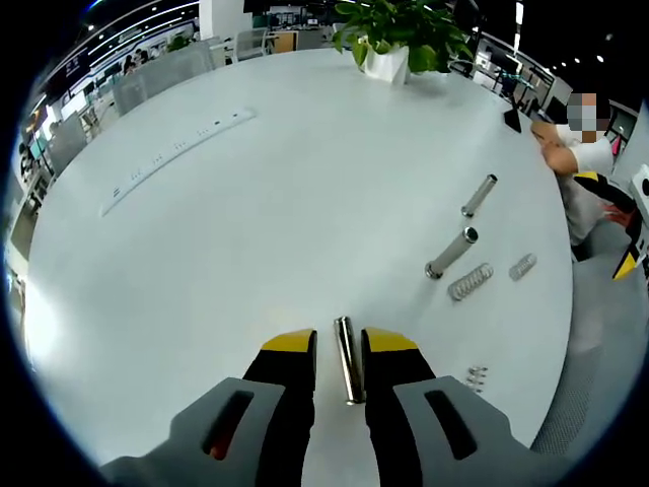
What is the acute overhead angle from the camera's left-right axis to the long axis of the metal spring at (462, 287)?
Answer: 19°.
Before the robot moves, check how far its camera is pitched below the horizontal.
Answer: 59°.
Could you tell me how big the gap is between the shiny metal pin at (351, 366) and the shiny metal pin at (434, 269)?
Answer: 0.073 meters.
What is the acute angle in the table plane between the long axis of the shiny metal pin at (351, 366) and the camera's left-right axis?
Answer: 82°.
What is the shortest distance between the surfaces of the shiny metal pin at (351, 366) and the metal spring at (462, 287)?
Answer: 0.085 meters.
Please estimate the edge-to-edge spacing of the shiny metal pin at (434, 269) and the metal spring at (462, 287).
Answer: 0.011 meters.
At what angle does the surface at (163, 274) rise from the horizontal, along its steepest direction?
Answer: 0°.
